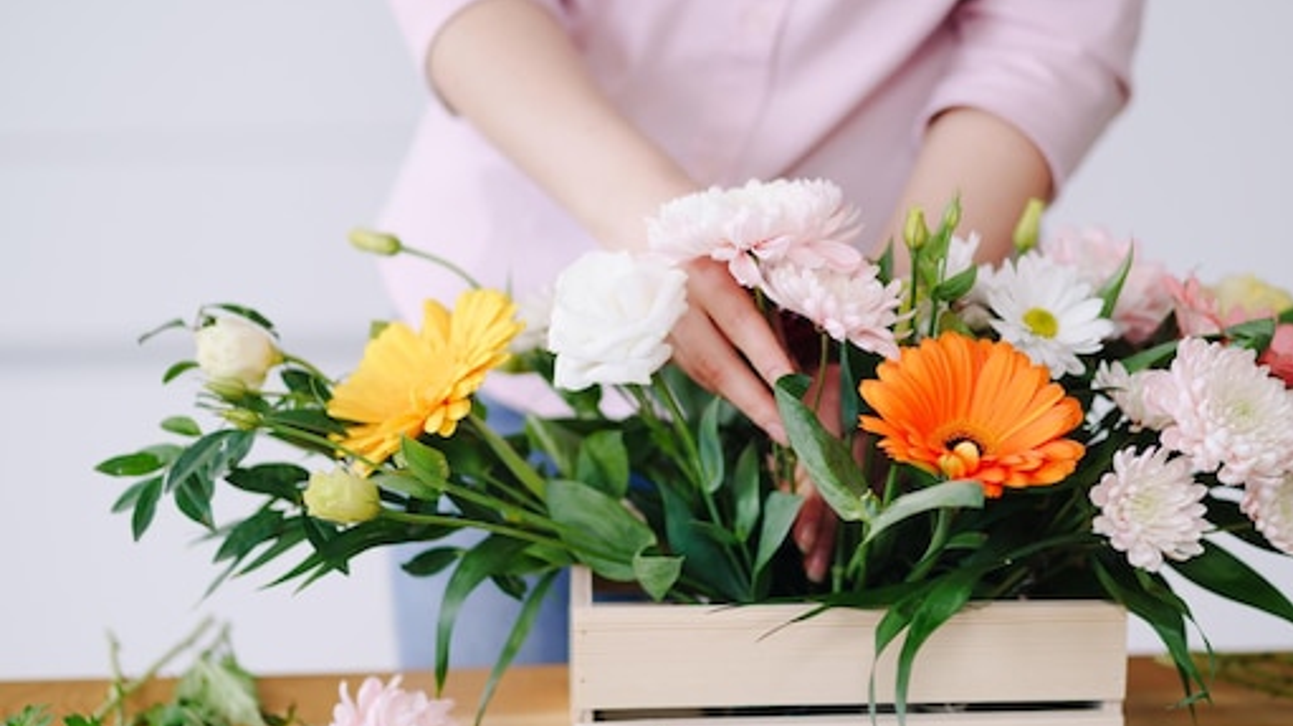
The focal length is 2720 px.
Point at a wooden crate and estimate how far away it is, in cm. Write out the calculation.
Location: (823, 694)
Endpoints: (575, 689), (1122, 699)
Apparent span = √((1122 - 575)² + (699 - 689)²) = 547 px
True span ≈ 24.4 cm
Distance from the camera = focal length · true span / apparent span = 2720 · 24.4 / 547 = 121.3 cm
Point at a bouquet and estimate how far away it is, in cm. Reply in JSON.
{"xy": [881, 433], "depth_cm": 112.4}
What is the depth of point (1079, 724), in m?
1.22
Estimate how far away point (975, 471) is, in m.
1.10
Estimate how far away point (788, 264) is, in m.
1.15
